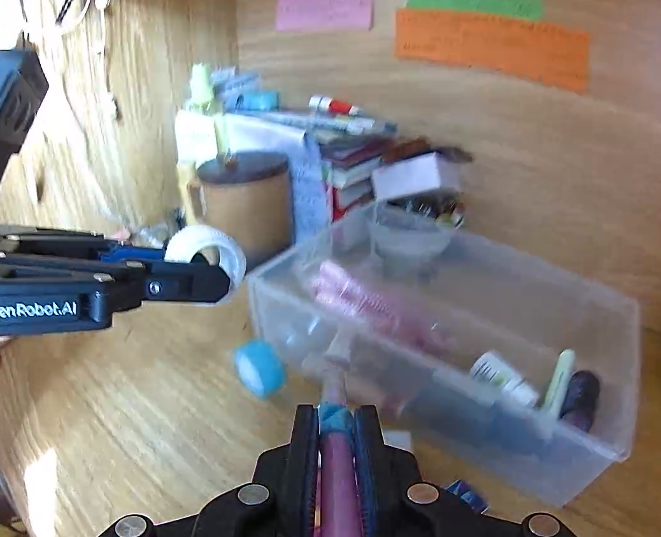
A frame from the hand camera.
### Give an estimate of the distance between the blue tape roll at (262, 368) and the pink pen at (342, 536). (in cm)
18.9 cm

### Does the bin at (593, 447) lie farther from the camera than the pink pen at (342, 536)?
yes

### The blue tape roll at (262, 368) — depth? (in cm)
25.7 cm

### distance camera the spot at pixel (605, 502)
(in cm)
17.7 cm

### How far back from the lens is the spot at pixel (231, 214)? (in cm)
35.8 cm

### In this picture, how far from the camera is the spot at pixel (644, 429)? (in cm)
22.0 cm

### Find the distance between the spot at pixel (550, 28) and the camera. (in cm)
27.9 cm

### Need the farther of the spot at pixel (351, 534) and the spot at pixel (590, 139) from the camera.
the spot at pixel (590, 139)

